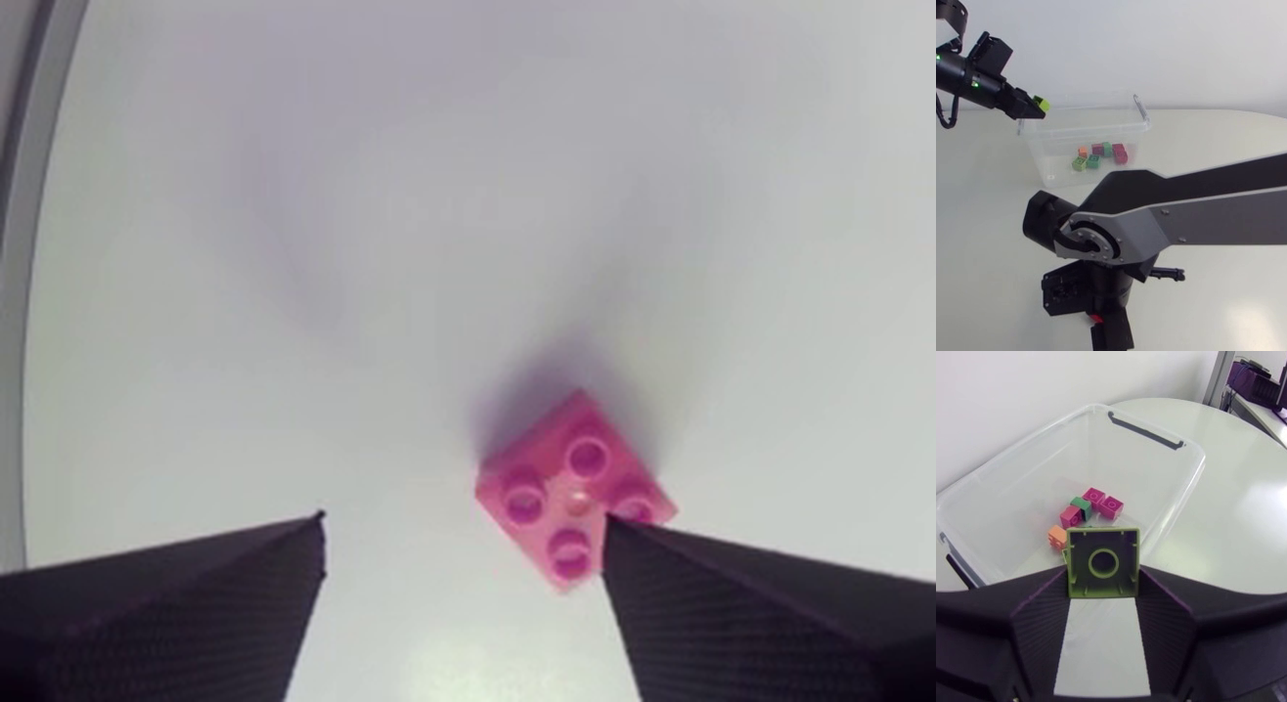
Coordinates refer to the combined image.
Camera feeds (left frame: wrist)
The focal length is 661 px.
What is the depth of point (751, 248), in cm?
14.8
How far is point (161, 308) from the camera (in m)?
0.152
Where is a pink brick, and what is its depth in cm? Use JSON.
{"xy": [575, 488], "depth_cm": 14.1}
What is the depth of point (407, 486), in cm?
15.6
